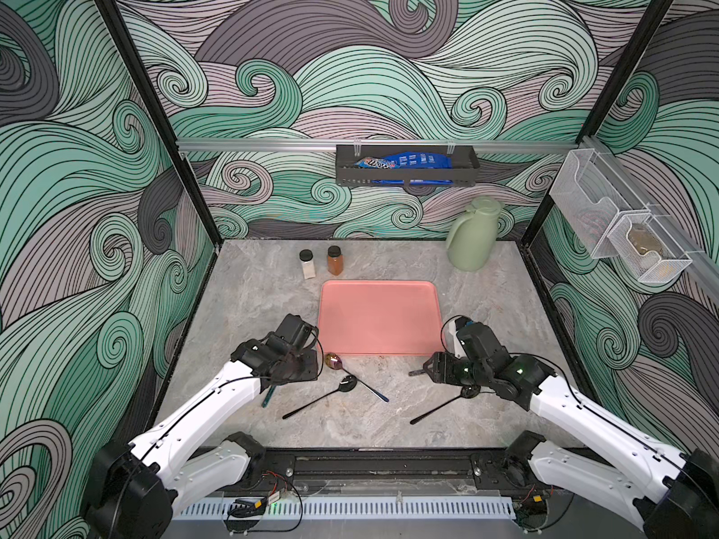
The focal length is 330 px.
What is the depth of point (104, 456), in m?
0.399
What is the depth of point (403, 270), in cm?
114.9
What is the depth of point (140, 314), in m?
0.843
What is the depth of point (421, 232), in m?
1.256
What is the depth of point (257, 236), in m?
1.271
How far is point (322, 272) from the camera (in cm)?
113.5
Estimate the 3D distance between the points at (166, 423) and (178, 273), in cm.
68.1
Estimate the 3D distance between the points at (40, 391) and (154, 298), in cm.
35.4
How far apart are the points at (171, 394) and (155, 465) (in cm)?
53.6
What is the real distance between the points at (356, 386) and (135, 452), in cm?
54.2
